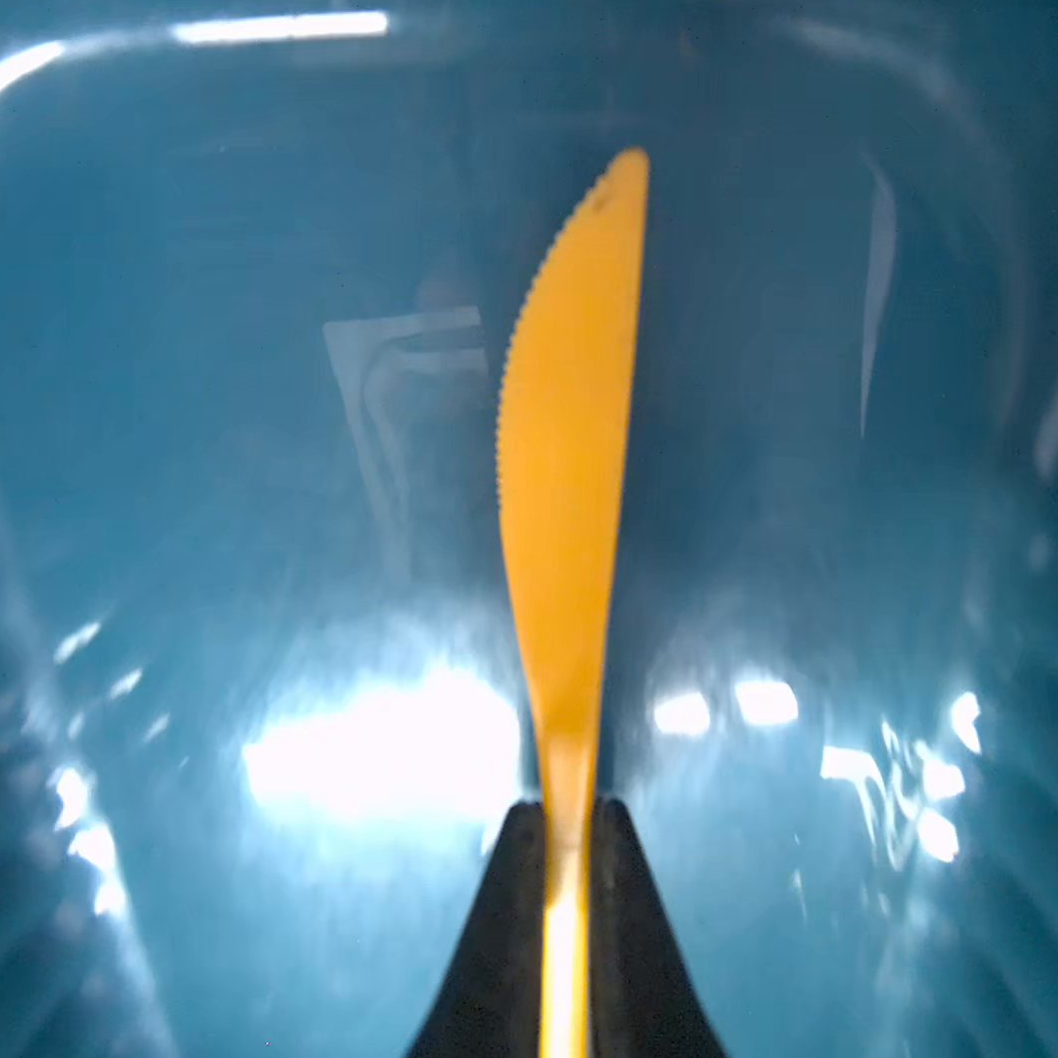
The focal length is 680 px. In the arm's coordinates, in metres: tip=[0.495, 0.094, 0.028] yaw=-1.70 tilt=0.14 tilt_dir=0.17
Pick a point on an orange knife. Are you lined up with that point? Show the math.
Orange knife: pixel (571, 461)
Where the gripper would land: (554, 799)
Error right in the picture ~ 0.002 m
Error up in the picture ~ 0.054 m
Picture right, in the arm's axes = (cos(yaw), sin(yaw)) = (cos(-1.70), sin(-1.70)) = (-0.129, -0.992)
Picture up, in the arm's axes = (-sin(yaw), cos(yaw)) = (0.992, -0.129)
Move = error right * picture right + error up * picture up = 0.002 * (-0.129, -0.992) + 0.054 * (0.992, -0.129) = (0.053, -0.009) m
Target = tip + move = (0.495, 0.094) + (0.053, -0.009) = (0.548, 0.085) m
Length of the move = sqrt(0.053**2 + (-0.009)**2) = 0.054 m
Lined up (within 0.02 m)? 0.054 >= 0.02, so no
